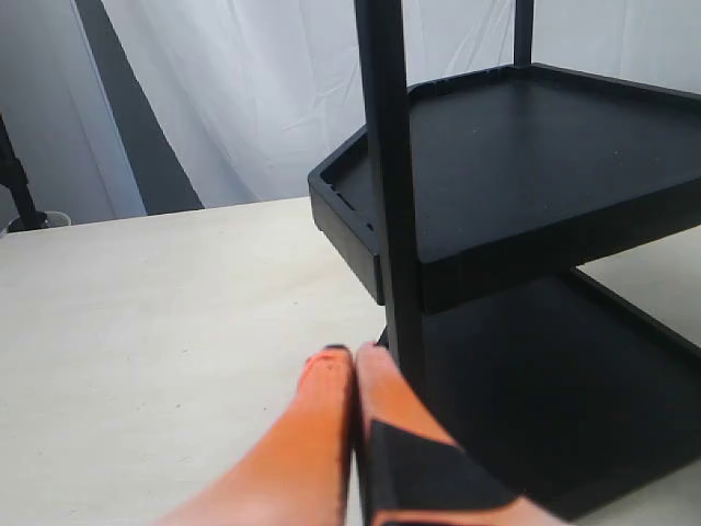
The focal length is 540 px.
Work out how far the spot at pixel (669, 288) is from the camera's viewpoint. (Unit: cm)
It's 47 centimetres away.
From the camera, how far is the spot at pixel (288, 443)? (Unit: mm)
The camera is 78 millimetres from the spot at pixel (288, 443).
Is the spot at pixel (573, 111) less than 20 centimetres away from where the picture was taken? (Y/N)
N
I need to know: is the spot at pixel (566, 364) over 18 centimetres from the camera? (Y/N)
Y
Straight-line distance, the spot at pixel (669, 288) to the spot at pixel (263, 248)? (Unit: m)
Approximately 0.40 metres.
